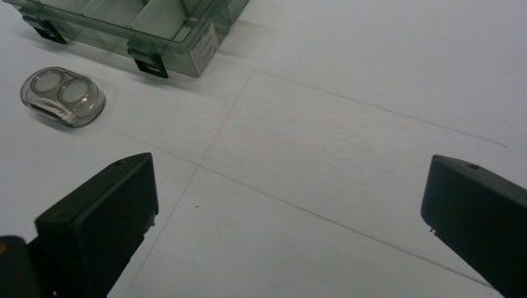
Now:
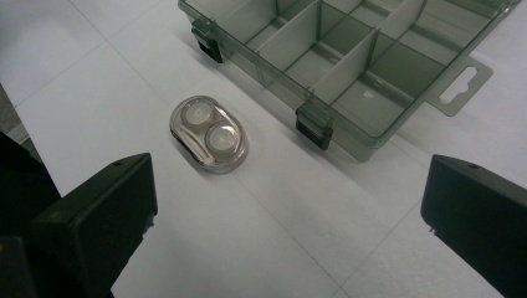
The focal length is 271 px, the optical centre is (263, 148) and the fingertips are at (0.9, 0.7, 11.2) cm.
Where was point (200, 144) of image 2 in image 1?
[56, 105]
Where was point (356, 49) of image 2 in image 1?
out of view
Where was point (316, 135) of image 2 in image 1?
[152, 66]
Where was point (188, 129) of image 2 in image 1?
[41, 97]
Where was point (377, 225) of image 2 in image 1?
[216, 115]
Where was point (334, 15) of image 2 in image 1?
out of view
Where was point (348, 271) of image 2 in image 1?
[202, 152]
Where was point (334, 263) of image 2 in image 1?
[191, 151]
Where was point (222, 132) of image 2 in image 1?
[73, 87]
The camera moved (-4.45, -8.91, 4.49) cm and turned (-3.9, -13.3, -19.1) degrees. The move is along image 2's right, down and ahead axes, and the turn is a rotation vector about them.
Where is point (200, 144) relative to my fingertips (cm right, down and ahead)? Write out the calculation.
Match in image 1: (56, 105)
Lens distortion: small
Without the rotation = (56, 105) rotated by (3.9, 13.3, 19.1) degrees = (163, 44)
Disparity in y = 44 - 144 = -100 px
Pixels from centre = 44 - 148 = -104 px
Depth = (focal length * move down - pixels from centre * move ahead) / disparity = (271 * (-8.91) - (-104) * 4.49) / (-100) = (-2414.61 - (-466.96)) / (-100) = -1947.65 / (-100) = 19.5 cm
Right of the camera = (x - centre x) * depth / focal length = (200 - 263) * 19.5 / 271 = -4.5 cm
Down from the camera = (y - centre y) * depth / focal length = (144 - 148) * 19.5 / 271 = -0.3 cm
Offset = (right, down, depth) - fingertips = (-4.5, -0.3, 19.5) - (0.9, 0.7, 11.2) = (-5.4, -1.0, 8.3) cm
Between the fingers? no
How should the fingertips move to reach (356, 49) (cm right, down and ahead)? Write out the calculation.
Match in image 1: out of view, so can't triangulate
Depth ≈ 16.7 cm
Right of the camera = (x - centre x) * depth / focal length = (356 - 263) * 16.7 / 271 = 5.7 cm
Down from the camera = (y - centre y) * depth / focal length = (49 - 148) * 16.7 / 271 = -6.1 cm
Offset = (right, down, depth) - fingertips = (5.7, -6.1, 16.7) - (0.9, 0.7, 11.2) = (4.8, -6.8, 5.5) cm
Between the fingers? no
